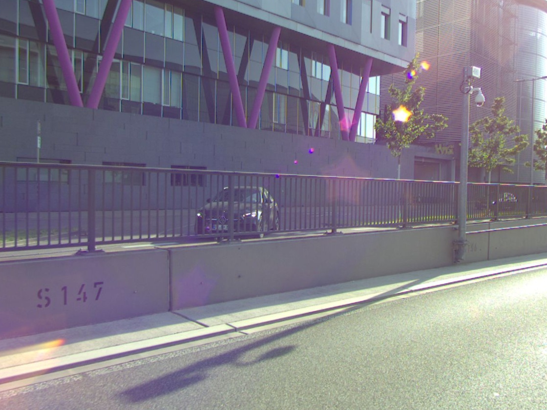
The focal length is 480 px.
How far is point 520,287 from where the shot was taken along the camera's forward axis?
900 cm

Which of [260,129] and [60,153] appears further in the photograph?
[260,129]

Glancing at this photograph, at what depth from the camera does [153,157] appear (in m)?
25.6

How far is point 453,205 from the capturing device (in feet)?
40.0

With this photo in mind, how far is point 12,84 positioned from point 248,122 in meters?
14.0

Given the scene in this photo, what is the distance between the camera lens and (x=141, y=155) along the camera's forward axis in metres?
25.1

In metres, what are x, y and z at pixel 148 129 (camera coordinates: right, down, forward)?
(-6.69, -3.86, 25.29)

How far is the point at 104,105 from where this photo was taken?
2497 centimetres

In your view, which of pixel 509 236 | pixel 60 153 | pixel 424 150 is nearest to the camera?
pixel 509 236

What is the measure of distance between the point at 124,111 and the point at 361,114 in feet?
79.6

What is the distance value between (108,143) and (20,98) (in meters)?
4.51

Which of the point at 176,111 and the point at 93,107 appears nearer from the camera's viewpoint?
the point at 93,107

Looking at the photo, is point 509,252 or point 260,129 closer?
point 509,252

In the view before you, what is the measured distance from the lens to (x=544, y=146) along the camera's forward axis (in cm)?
3593

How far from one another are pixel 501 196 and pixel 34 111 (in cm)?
1894

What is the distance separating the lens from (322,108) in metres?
43.3

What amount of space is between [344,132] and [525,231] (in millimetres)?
23761

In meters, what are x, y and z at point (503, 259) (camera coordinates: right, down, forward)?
(5.84, 1.35, 12.91)

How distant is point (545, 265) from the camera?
12317 mm

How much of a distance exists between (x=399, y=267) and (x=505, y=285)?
1.91 m

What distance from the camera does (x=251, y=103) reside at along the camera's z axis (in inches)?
1290

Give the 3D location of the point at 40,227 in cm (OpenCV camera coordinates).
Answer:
(-753, 70, 1515)

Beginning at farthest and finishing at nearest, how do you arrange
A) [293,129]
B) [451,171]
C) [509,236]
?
[451,171] > [293,129] > [509,236]
